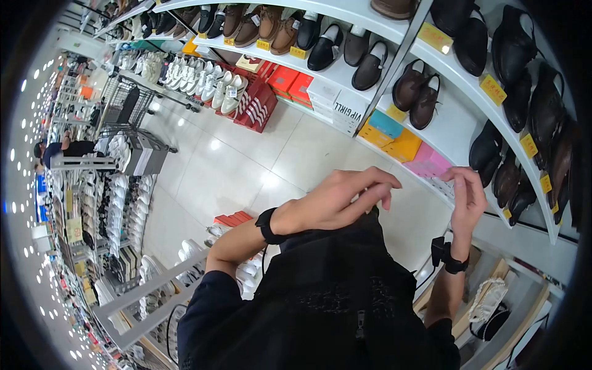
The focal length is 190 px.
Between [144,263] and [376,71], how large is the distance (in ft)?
4.717

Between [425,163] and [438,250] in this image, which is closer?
[438,250]

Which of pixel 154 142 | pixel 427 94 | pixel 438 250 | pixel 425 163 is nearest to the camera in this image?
pixel 438 250

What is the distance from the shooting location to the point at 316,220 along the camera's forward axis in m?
0.255

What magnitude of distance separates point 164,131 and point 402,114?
2.318m

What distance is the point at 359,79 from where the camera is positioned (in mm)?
617

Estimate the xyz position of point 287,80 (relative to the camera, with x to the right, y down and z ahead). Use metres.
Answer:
(-0.053, -0.719, 1.176)

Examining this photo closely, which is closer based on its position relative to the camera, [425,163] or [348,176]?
[348,176]

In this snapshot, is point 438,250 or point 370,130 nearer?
point 438,250

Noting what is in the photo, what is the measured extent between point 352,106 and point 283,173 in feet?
2.544

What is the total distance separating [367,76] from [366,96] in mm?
88

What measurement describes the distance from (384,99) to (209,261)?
79.8 centimetres

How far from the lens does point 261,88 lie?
1.158 metres

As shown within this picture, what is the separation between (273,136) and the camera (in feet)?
5.069

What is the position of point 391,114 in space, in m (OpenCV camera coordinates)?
(0.379, -0.278, 0.645)

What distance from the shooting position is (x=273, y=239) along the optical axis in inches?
11.78

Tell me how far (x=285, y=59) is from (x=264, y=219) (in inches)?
28.21

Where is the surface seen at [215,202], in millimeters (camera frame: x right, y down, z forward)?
(-767, 178, 1715)

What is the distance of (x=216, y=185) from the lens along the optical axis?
168.9cm

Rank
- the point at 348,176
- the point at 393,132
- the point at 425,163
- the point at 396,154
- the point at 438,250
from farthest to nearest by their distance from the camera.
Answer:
the point at 396,154 → the point at 425,163 → the point at 393,132 → the point at 438,250 → the point at 348,176

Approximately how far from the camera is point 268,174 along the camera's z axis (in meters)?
1.543

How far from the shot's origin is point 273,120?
1545 mm

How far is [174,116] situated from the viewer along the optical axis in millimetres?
1717
